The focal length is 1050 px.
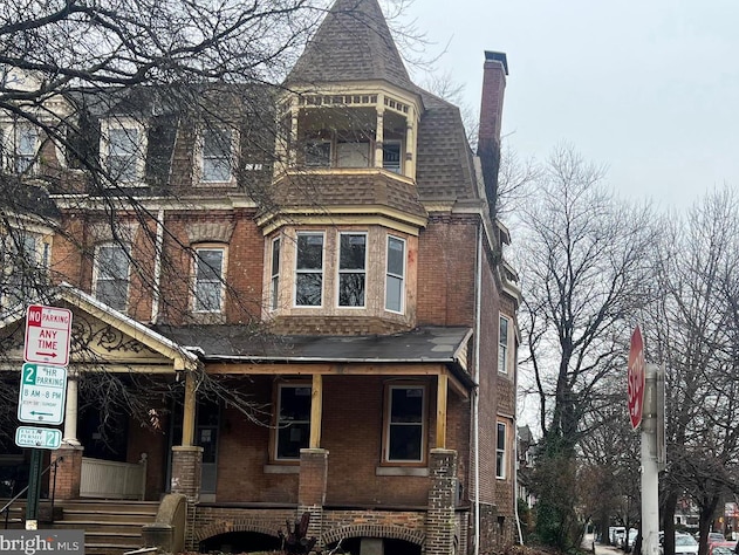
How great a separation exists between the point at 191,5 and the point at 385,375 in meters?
11.5

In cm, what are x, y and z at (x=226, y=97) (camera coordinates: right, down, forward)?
(-145, -182, 1062)

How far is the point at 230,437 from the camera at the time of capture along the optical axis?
22.5 meters

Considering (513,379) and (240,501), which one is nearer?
(240,501)

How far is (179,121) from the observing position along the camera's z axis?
34.5 ft

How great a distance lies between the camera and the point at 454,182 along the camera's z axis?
77.3 feet

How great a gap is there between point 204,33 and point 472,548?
15222mm

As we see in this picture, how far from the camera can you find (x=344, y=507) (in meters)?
19.5

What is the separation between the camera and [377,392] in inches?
875

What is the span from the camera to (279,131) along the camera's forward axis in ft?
35.0

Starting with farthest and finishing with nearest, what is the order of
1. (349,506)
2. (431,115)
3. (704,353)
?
(704,353) > (431,115) > (349,506)

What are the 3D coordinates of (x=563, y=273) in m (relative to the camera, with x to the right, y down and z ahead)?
(7.94, -0.17, 42.86)

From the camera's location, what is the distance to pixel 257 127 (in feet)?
34.4

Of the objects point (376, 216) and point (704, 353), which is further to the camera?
point (704, 353)

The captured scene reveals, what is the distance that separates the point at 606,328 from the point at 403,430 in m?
21.6

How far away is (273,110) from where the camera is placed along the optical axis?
10844mm

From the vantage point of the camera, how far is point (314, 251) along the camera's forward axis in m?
22.7

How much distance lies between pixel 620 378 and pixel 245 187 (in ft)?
99.1

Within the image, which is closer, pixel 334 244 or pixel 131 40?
pixel 131 40

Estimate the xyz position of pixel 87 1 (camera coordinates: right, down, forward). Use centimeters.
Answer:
(-277, -271, 1029)

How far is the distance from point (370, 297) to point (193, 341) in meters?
3.82

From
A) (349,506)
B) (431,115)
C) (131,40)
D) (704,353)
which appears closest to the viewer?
(131,40)

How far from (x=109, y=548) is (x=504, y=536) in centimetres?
1289
